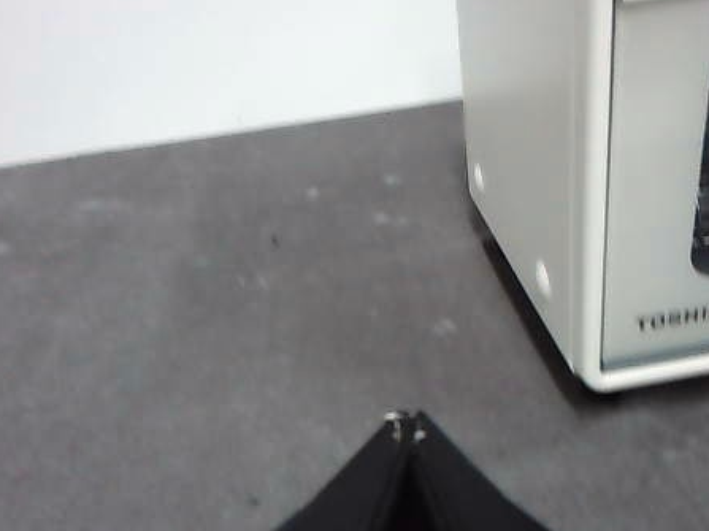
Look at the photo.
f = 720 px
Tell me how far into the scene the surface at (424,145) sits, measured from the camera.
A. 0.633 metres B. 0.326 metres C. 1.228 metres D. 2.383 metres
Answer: A. 0.633 metres
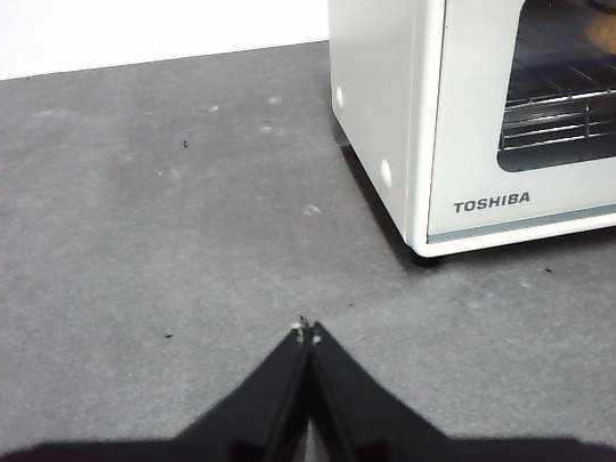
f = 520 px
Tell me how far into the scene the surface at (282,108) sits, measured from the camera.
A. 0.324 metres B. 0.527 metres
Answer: B. 0.527 metres
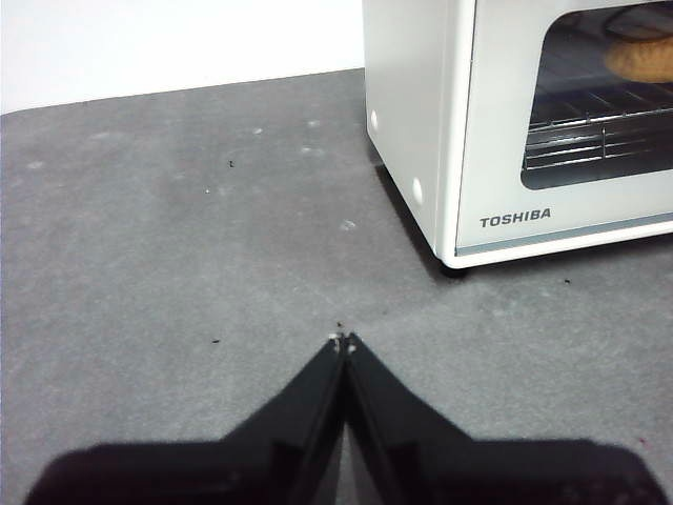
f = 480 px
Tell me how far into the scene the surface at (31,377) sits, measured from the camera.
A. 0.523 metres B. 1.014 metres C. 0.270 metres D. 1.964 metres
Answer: C. 0.270 metres
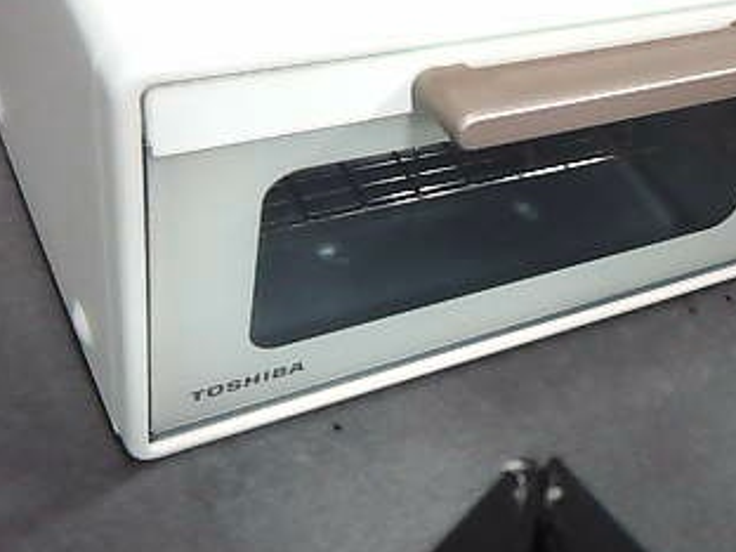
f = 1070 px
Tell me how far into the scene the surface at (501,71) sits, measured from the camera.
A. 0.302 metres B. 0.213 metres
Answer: A. 0.302 metres
